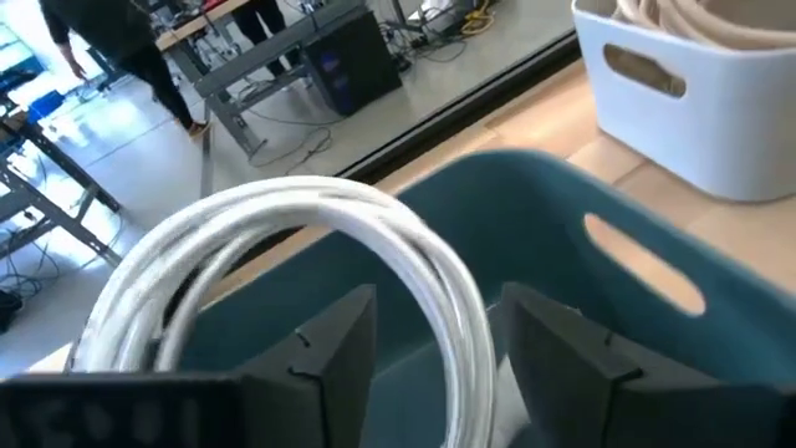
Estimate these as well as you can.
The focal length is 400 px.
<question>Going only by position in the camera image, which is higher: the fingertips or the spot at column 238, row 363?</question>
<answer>the fingertips</answer>
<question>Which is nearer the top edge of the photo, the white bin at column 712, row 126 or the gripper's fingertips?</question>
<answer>the white bin at column 712, row 126</answer>
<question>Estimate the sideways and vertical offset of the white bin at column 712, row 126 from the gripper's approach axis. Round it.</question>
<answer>right by 14 cm, then up by 4 cm</answer>
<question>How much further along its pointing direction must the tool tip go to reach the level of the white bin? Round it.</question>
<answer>~11 cm</answer>
